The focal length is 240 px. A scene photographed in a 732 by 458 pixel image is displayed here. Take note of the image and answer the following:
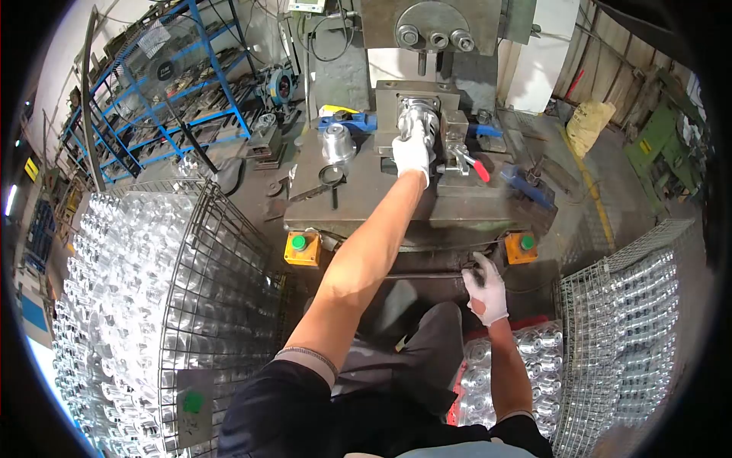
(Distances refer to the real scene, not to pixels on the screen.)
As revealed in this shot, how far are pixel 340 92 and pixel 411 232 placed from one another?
0.47m

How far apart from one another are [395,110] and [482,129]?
25.6cm

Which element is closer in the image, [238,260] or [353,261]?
[353,261]

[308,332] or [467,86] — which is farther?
[467,86]

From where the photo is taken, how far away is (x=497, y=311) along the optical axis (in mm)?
351

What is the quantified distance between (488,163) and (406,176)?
0.27 m

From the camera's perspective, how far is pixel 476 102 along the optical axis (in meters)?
0.63

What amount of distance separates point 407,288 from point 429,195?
0.77 metres

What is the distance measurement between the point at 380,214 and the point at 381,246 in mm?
51

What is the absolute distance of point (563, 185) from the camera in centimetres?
118.4

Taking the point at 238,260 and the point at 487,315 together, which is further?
the point at 238,260

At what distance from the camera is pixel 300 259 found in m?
0.52

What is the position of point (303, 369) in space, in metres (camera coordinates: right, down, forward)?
(-0.063, 0.161, 0.200)

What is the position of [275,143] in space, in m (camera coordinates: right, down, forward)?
(-0.627, -0.503, 1.530)

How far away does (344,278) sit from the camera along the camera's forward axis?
1.051 feet

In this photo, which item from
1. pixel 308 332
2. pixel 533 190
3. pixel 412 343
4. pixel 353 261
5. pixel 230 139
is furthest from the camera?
pixel 230 139

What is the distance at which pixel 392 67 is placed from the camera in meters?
1.62

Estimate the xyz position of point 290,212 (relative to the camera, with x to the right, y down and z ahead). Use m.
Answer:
(-0.170, -0.005, 0.527)

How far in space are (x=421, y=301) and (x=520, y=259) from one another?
2.469ft

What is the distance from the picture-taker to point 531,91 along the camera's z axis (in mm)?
1521

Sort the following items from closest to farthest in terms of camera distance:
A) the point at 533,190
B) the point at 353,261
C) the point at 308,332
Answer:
1. the point at 308,332
2. the point at 353,261
3. the point at 533,190

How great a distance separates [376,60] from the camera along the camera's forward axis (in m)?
1.63

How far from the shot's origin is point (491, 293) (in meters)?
0.36
